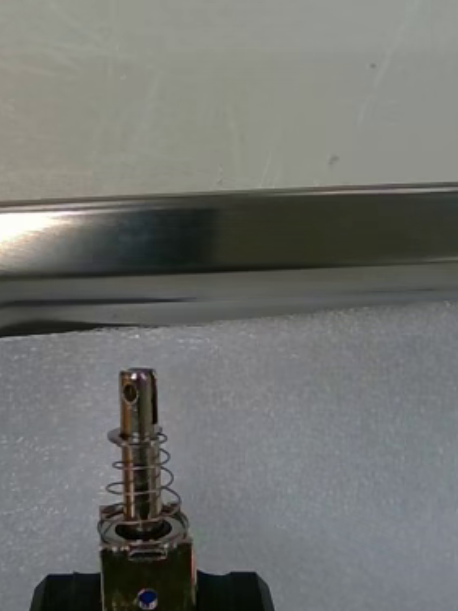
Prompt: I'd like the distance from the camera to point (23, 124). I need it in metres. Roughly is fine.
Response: About 0.12 metres

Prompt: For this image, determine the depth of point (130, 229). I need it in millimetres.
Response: About 94 millimetres

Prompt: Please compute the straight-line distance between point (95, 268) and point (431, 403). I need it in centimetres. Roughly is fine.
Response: About 7 centimetres

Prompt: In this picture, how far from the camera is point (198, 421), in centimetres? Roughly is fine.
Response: About 12 centimetres

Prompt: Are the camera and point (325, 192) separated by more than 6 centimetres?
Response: Yep

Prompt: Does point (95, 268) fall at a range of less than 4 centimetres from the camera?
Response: Nope

